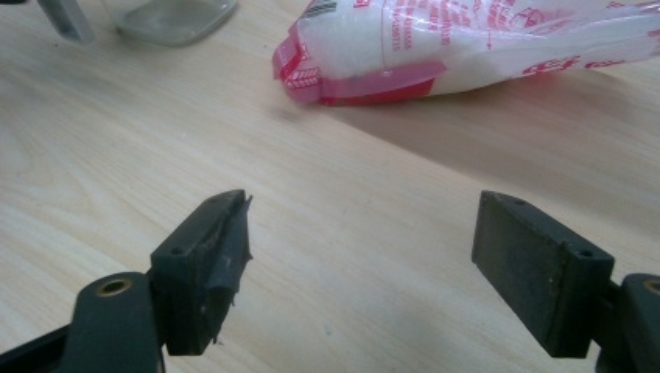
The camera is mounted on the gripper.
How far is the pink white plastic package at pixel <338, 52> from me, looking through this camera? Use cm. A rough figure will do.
16
